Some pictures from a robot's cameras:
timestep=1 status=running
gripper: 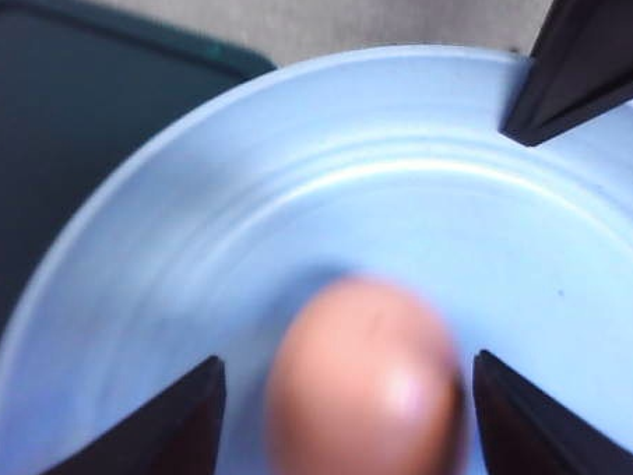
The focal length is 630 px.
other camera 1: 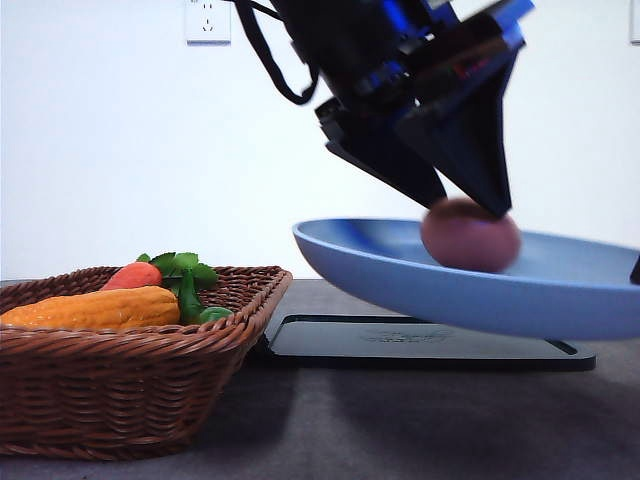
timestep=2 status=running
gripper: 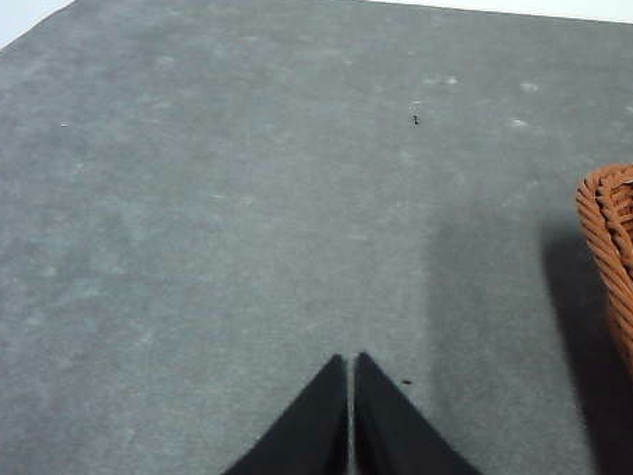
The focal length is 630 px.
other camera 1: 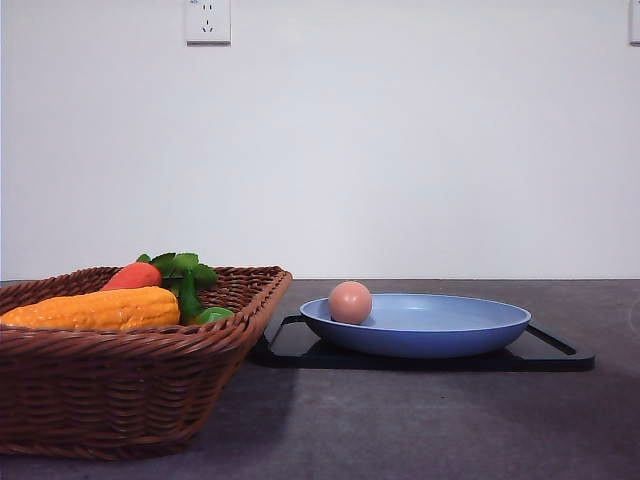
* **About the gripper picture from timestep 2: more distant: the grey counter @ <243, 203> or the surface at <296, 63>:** The surface at <296, 63>
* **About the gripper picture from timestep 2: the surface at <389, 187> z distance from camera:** 39.5 cm
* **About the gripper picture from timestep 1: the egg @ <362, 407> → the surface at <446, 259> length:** 6.4 cm
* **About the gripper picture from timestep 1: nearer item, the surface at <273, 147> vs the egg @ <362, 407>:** The egg @ <362, 407>
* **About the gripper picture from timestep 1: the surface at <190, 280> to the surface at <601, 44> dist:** 10.6 cm
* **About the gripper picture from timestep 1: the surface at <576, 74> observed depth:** 12.2 cm
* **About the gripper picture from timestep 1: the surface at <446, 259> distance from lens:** 16.6 cm
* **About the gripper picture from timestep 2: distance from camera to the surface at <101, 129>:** 43.9 cm
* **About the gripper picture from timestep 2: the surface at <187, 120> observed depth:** 45.6 cm
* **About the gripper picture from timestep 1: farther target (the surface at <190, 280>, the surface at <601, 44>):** The surface at <190, 280>
